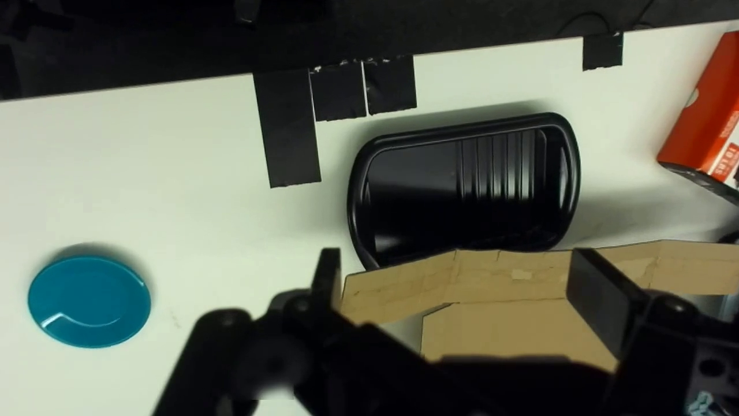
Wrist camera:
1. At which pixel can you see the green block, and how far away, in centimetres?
I don't see the green block anywhere in the frame.
2. Check whether the camera can see a teal plate. Return a boolean.
True
3. Identify whichever of the spot at [331, 342] and the spot at [491, 264] lies farther from the camera. Answer in a sentence.
Depth comparison of the spot at [331, 342] and the spot at [491, 264]: the farther is the spot at [491, 264].
4. Locate the black tray with one point.
[462, 190]
